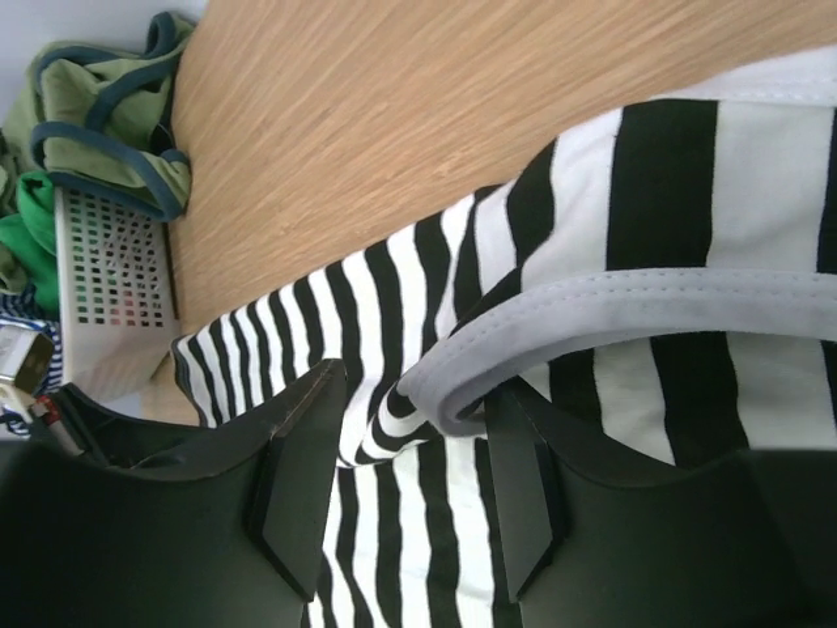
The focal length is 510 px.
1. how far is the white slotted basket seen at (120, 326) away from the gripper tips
approx. 436 mm
